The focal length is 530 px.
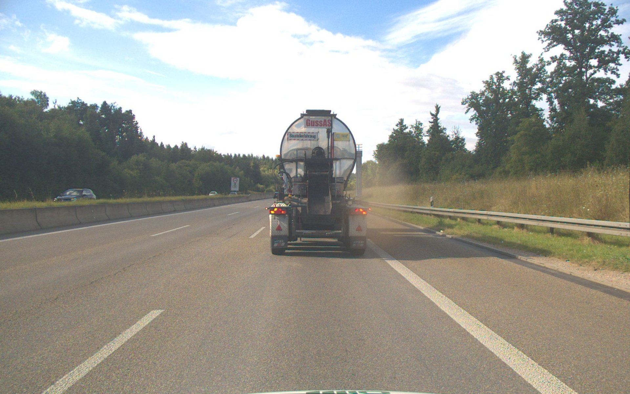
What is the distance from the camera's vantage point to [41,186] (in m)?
63.6

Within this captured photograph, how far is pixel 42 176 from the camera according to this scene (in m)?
64.8

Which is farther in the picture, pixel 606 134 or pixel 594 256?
pixel 606 134

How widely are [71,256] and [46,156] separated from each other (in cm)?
5518

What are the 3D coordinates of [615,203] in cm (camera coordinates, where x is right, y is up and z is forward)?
(1017, -32, 1822)

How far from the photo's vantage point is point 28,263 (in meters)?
11.3

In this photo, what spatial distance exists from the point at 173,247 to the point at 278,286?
272 inches

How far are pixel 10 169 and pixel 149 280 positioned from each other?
57.4 metres

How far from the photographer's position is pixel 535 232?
1731 centimetres

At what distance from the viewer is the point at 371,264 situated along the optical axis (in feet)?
38.9

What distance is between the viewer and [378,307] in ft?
23.9

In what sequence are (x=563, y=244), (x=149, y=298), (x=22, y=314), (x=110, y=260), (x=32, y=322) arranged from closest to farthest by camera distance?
(x=32, y=322), (x=22, y=314), (x=149, y=298), (x=110, y=260), (x=563, y=244)

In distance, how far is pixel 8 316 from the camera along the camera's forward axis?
6.54 meters

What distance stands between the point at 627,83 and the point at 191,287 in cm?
8310

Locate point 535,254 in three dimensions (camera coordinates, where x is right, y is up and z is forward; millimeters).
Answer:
(5650, -1518, 13871)

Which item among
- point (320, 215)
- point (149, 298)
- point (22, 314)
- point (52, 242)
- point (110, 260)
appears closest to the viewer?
point (22, 314)

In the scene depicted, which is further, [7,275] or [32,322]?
[7,275]

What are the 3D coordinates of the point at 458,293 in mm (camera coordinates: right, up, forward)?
(2198, -1508, 8385)

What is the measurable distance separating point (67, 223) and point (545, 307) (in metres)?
20.6

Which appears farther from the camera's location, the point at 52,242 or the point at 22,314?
the point at 52,242

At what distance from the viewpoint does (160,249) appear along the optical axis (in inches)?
562

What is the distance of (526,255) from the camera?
531 inches

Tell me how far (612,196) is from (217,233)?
15.1 meters
